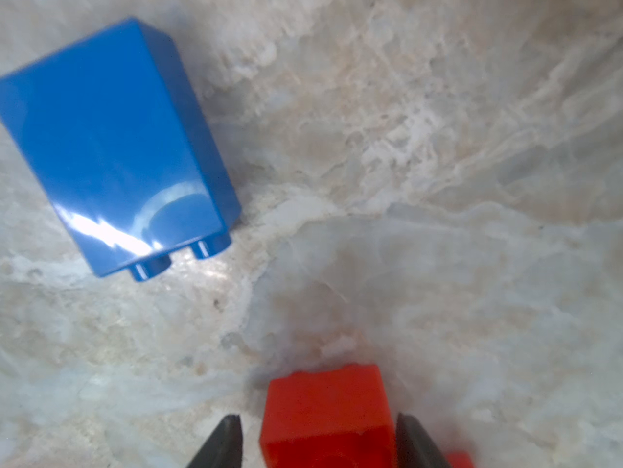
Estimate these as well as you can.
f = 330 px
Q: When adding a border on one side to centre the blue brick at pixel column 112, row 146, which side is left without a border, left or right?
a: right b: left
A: a
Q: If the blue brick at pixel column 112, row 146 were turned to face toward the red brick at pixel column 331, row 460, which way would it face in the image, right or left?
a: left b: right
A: b
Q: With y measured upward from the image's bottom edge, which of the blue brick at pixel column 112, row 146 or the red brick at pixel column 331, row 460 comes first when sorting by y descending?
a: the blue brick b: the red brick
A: a
